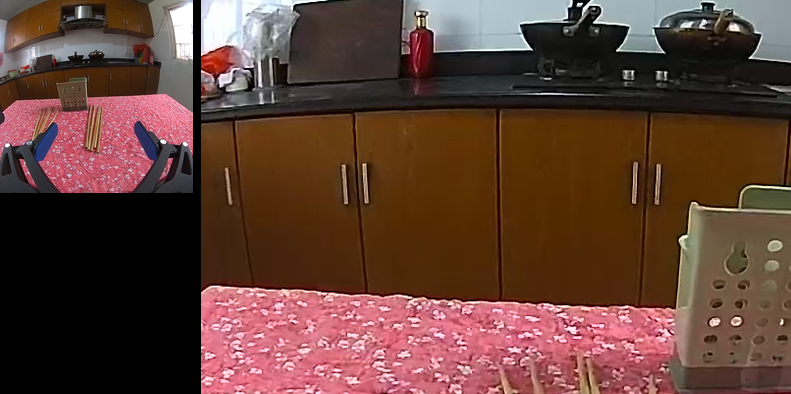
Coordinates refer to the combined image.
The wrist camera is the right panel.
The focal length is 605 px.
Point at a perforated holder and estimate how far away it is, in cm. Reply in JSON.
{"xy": [770, 297], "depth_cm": 40.1}
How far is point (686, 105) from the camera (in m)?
1.452
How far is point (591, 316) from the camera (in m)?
0.550
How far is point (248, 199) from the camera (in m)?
1.489
